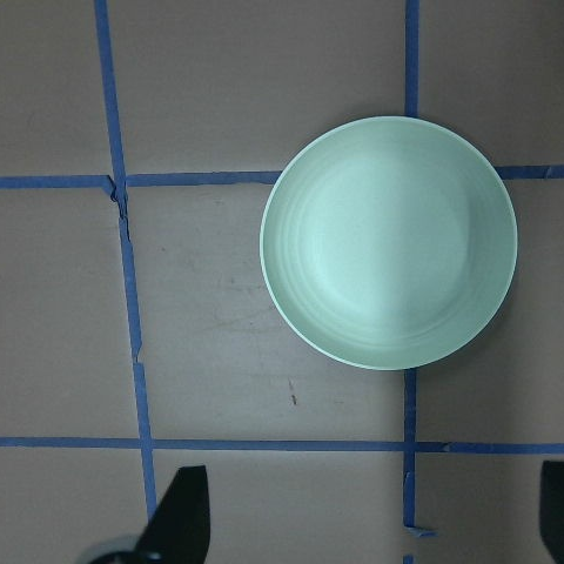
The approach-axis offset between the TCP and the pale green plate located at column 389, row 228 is 0.29 m.
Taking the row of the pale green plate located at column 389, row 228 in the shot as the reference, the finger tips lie below it.
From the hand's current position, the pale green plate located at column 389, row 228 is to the right.
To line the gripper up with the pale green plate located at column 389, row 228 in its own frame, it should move 0.03 m to the right and 0.07 m up.
